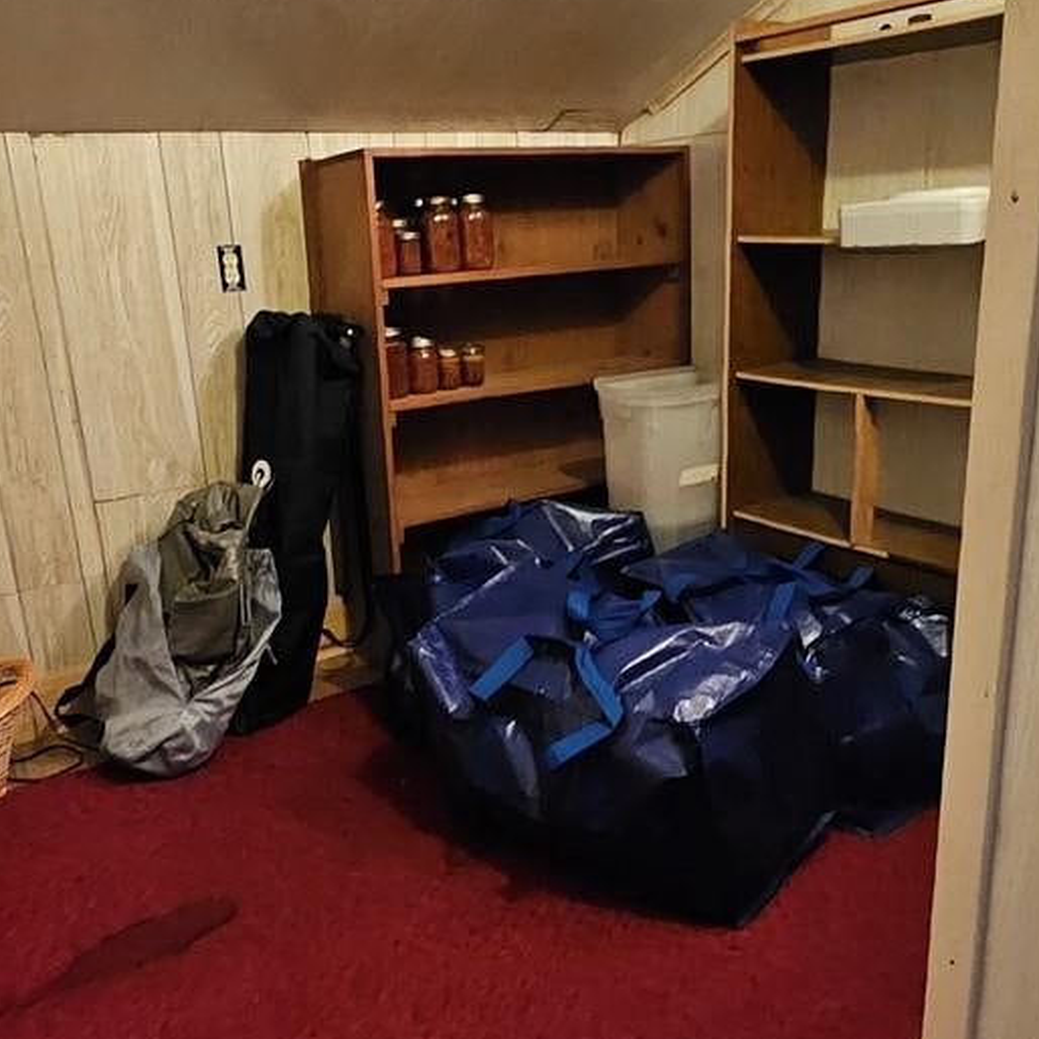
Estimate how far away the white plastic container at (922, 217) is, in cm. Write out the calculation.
Opposite edges: (838, 223), (988, 214)
Actual size ≈ 28.7 cm
Apparent size = sqrt((988 - 838)^2 + (223 - 214)^2) = 150 px
Focal length ≈ 1180 px
Depth = focal length * actual size / apparent size = 1180 * 28.7 / 150 = 225.8 cm
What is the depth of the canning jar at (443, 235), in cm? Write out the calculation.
Opposite edges: (438, 196), (444, 274)
Actual size ≈ 18.0 cm
Apparent size = sqrt((444 - 438)^2 + (274 - 196)^2) = 78 px
Depth = focal length * actual size / apparent size = 1180 * 18.0 / 78 = 272.3 cm
